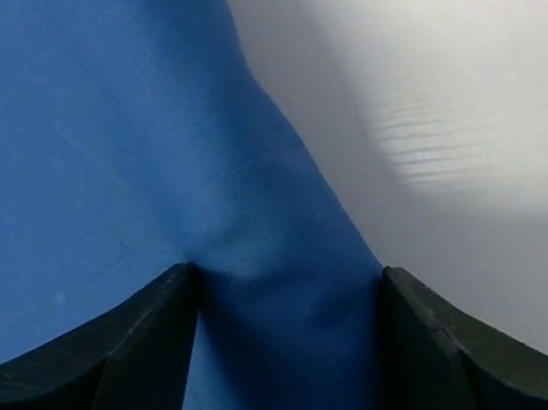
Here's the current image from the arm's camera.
From the lens, the spot at (142, 190) is about 15.5 cm away.
Given the spot at (227, 376) and the spot at (324, 128), the farther one from the lens is the spot at (324, 128).
distance from the spot at (30, 368) to the spot at (476, 405) is roughly 6.1 cm
The distance from the spot at (227, 376) to the spot at (324, 128) is 9.5 cm.
